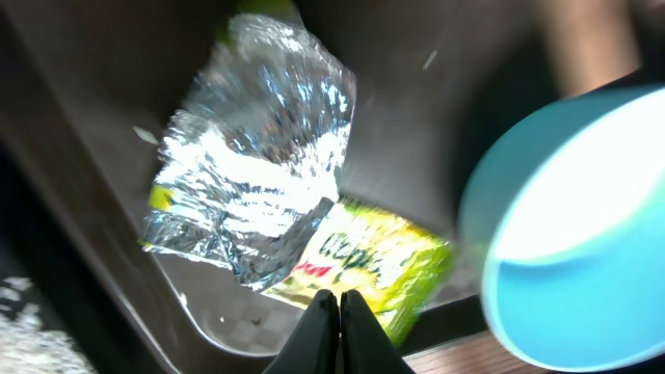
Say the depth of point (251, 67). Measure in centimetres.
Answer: Close to 11.2 centimetres.
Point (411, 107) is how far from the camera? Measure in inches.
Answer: It's 5.4 inches away.
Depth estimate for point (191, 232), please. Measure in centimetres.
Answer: 13.2 centimetres.
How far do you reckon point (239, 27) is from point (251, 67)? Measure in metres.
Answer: The distance is about 0.014 metres.
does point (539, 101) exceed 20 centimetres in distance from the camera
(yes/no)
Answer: no
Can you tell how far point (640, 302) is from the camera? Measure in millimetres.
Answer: I'd estimate 157 millimetres.
